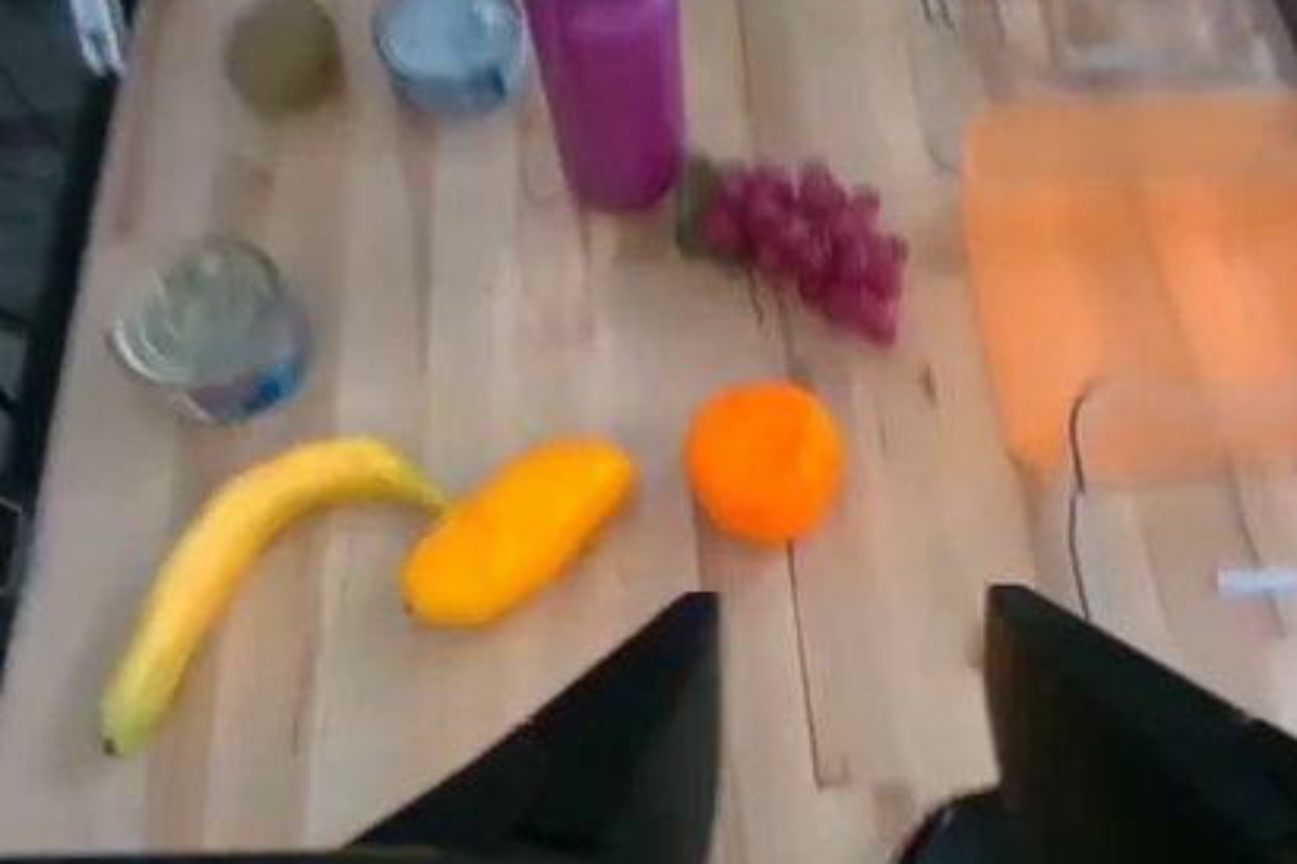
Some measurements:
Q: Give your best guess for how wide the mango at (517, 526) is.
(1) 3.1 cm
(2) 5.2 cm
(3) 15.0 cm
(4) 8.8 cm
A: 2
Q: Depth of the mango at (517, 526) from the viewer?
(1) 45.2 cm
(2) 22.2 cm
A: 1
